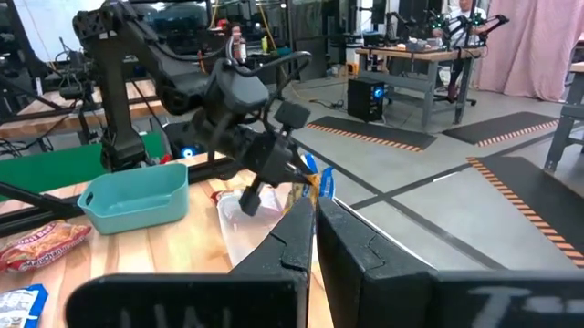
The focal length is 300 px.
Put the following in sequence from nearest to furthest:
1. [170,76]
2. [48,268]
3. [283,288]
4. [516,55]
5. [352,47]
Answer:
[283,288] → [170,76] → [48,268] → [516,55] → [352,47]

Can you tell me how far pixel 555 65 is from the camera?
10.634ft

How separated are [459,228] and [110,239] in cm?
172.1

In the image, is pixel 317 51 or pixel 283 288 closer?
pixel 283 288

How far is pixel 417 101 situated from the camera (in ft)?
9.982

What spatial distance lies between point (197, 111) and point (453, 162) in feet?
7.894

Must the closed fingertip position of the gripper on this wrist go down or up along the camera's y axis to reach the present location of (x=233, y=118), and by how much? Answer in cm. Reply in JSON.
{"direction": "up", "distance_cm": 7.4}

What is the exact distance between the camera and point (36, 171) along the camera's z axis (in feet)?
3.766

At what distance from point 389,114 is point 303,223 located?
141.59 inches

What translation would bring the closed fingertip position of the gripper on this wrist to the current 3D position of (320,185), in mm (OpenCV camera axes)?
(43, 21, 401)

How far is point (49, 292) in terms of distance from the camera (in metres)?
0.461

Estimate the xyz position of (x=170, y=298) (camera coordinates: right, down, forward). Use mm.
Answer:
(-14, 16, 35)

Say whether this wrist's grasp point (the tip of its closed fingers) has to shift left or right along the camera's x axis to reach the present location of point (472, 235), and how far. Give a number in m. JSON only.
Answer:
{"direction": "right", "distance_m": 0.988}

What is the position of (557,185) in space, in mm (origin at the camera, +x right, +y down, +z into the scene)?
(1813, 157, 1990)

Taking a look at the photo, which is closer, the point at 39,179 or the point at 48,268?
the point at 48,268

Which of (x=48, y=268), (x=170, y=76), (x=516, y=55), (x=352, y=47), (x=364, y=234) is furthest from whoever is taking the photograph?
(x=352, y=47)

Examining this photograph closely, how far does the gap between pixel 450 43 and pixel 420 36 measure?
29.1 centimetres

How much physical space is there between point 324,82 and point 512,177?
3.015m

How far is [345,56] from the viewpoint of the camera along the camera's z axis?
15.153 feet

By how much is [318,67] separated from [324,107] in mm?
1091

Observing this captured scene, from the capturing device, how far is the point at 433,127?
302.7 cm

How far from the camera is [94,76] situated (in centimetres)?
56.7

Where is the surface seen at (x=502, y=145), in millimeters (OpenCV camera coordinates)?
(1859, -148, 2578)

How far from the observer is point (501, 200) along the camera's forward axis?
1879 mm

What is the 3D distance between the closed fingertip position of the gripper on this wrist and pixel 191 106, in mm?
331

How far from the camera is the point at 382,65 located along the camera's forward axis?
3.221 meters
